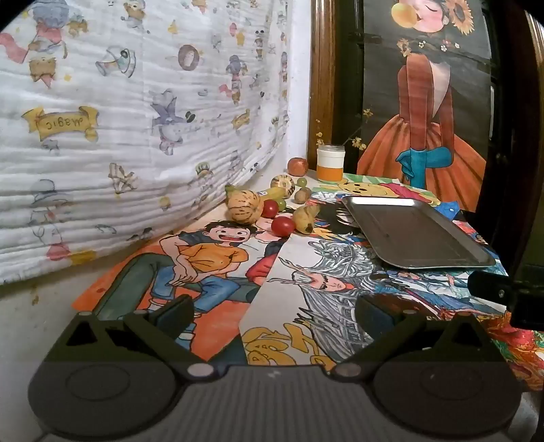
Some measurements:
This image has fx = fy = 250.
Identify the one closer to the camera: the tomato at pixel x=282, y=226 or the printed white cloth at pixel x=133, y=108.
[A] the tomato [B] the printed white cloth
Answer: B
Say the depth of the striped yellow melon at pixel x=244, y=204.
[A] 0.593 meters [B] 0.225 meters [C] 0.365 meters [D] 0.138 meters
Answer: C
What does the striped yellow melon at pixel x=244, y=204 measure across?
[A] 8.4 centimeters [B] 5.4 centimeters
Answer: B
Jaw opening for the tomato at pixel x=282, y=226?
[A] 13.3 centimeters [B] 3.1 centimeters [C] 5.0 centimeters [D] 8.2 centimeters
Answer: B
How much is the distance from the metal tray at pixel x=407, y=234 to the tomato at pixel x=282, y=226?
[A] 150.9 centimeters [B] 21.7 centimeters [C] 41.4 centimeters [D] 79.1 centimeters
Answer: B
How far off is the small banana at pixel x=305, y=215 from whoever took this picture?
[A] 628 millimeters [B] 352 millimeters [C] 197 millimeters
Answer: B
